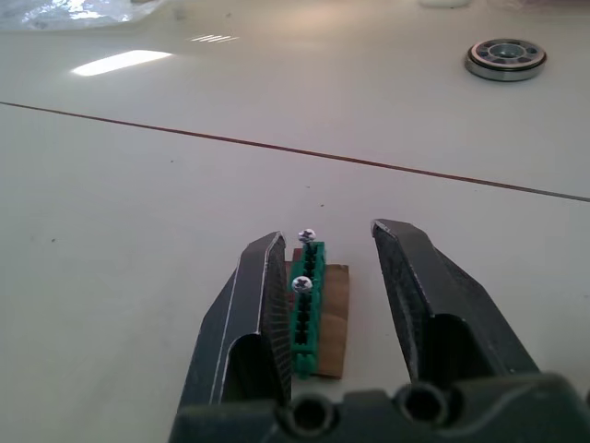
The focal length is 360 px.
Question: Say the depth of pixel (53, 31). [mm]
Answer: about 395 mm

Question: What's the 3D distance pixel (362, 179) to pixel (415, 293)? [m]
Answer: about 0.115 m

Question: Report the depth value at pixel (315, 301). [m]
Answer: about 0.119 m

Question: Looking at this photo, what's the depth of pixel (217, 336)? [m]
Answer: about 0.064 m

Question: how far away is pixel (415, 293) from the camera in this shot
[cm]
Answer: about 6.7 cm

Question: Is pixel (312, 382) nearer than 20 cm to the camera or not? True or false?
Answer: true

